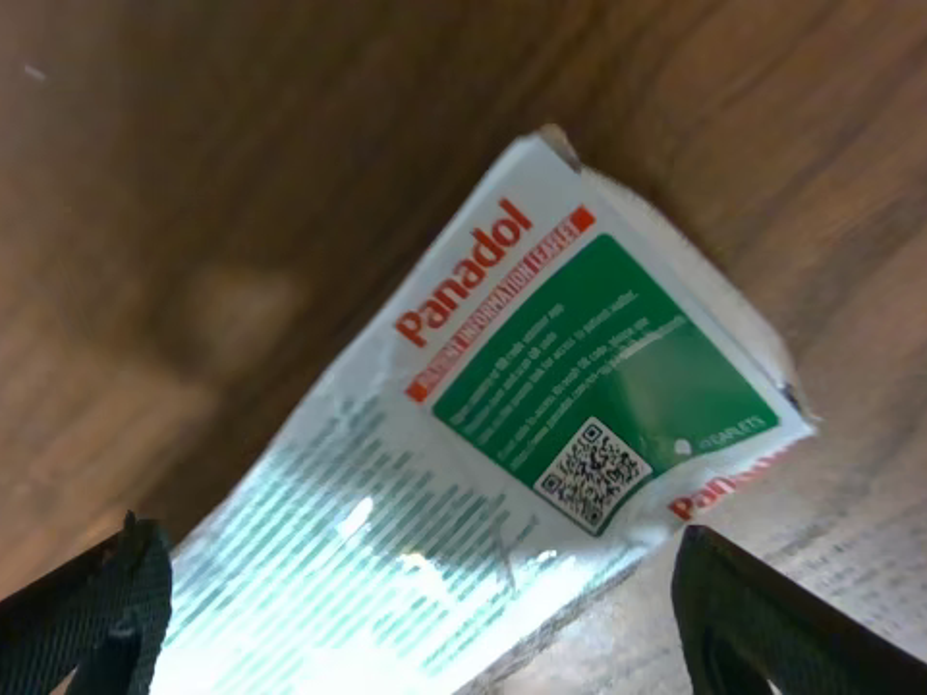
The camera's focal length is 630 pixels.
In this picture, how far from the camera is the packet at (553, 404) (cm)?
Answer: 10.5cm
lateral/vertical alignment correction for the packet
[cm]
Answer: right by 2.2cm / up by 1.9cm
